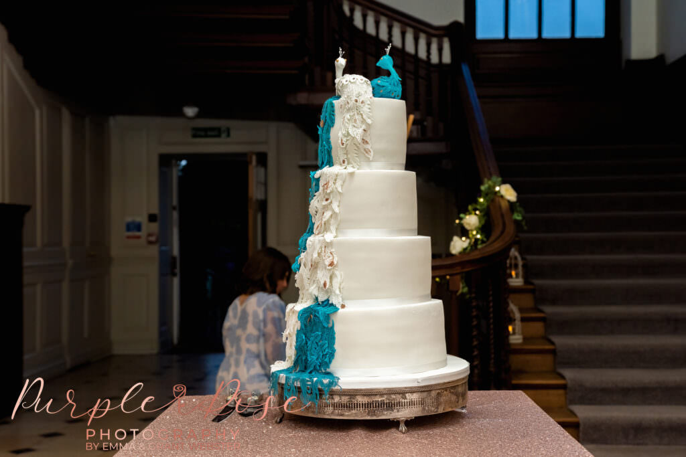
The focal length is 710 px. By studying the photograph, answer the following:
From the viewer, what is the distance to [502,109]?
8.99m

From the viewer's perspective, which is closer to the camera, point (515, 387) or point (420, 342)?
point (420, 342)

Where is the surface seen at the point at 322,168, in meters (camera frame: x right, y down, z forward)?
(-0.07, -0.20, 2.40)

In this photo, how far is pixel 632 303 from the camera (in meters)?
5.11

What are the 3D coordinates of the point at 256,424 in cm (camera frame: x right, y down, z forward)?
(-28, 64, 232)

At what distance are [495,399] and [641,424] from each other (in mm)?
1658

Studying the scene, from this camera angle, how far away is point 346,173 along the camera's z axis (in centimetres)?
228

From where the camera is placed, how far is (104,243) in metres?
8.44

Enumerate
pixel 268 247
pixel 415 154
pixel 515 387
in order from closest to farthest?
1. pixel 268 247
2. pixel 515 387
3. pixel 415 154

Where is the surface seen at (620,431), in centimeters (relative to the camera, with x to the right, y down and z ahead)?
(153, 112, 392)

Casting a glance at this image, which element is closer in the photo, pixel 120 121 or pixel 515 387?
pixel 515 387

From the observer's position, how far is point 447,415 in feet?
7.89

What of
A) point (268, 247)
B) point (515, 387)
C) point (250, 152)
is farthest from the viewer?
point (250, 152)

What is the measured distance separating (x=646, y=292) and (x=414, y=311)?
3.43 meters

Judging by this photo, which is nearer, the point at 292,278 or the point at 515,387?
the point at 515,387

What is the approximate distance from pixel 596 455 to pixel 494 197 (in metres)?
1.62

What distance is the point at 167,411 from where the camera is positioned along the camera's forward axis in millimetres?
2520

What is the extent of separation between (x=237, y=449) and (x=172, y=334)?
24.1 ft

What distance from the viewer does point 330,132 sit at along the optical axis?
7.79 feet

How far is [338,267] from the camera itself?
7.36 feet

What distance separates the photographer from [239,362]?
3137 millimetres

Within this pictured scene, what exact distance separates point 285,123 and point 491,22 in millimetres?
3114

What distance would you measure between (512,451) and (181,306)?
33.4 feet
